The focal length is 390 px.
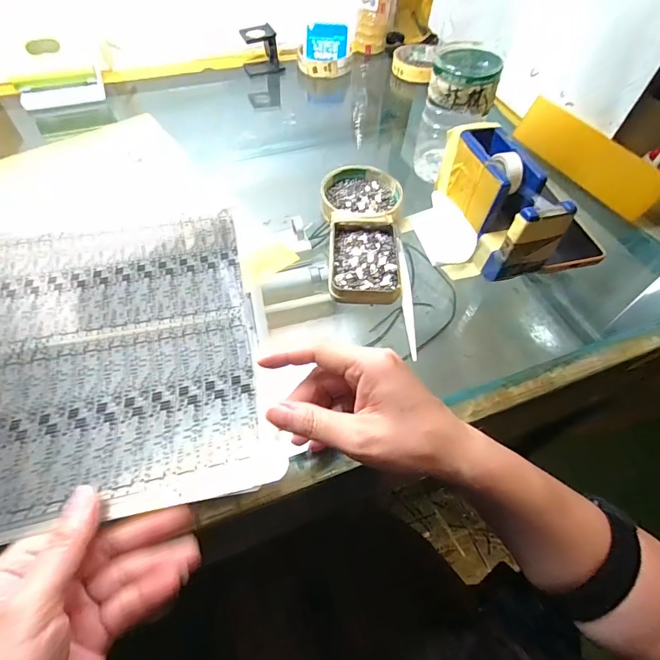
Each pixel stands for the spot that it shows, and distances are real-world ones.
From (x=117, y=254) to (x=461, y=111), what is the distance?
1.156 ft

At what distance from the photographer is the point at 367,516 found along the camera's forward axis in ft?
1.548

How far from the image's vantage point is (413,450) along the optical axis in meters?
0.220

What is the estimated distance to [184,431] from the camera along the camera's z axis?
25.2 centimetres

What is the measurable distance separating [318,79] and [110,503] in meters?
0.607

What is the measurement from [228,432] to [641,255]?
0.481 m

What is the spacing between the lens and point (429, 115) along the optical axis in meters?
0.403

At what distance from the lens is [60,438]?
255 mm

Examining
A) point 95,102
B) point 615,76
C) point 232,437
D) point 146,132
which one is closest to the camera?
point 232,437

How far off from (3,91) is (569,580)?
0.805m

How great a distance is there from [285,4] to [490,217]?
0.579 meters

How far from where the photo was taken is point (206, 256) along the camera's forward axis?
0.362m

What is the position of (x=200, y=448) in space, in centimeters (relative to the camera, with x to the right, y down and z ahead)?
(-8.1, 7.5, 24.4)

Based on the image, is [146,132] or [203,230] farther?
[146,132]

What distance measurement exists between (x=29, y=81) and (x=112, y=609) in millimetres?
611

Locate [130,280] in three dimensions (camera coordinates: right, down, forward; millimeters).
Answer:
(-176, -44, 343)

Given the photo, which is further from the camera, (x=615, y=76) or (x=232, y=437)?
(x=615, y=76)

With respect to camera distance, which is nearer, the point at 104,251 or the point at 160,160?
the point at 104,251

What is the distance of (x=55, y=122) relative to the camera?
0.537 metres

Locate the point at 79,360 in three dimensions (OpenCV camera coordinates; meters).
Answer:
(-0.189, 0.023, 0.294)

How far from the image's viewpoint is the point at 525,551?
0.255 metres

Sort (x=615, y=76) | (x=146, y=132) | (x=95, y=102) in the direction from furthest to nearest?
(x=95, y=102) → (x=146, y=132) → (x=615, y=76)

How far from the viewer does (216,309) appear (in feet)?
1.070
